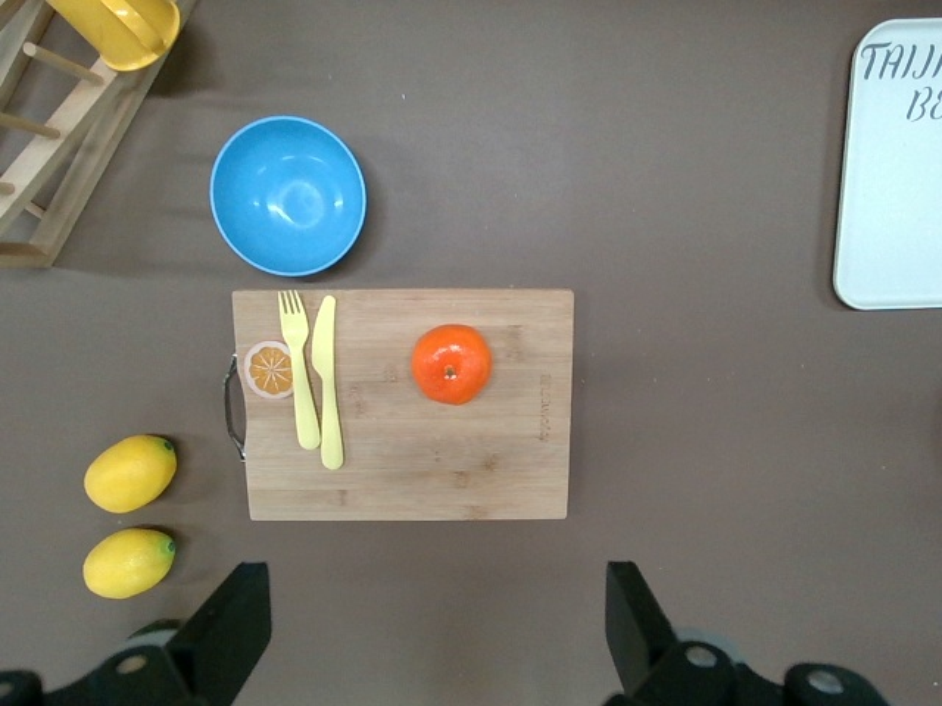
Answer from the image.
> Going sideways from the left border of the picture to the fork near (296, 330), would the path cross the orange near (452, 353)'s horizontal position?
no
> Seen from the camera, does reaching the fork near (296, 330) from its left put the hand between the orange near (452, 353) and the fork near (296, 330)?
no
